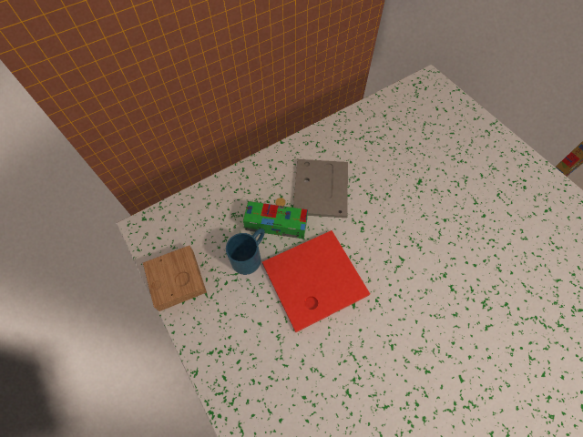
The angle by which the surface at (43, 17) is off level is 90 deg.
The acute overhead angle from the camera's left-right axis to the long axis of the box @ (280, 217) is 9 deg.
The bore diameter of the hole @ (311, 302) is 3 cm.
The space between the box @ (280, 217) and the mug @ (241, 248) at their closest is 1 cm.
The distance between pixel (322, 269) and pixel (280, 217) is 15 cm.
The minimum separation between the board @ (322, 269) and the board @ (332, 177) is 4 cm.
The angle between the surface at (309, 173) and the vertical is 89 deg.
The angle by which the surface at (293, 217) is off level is 0 deg.
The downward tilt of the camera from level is 62 deg.
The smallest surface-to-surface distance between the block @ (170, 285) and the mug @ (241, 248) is 7 cm.
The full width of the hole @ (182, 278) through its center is 3 cm.
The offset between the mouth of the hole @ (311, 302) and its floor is 1 cm.
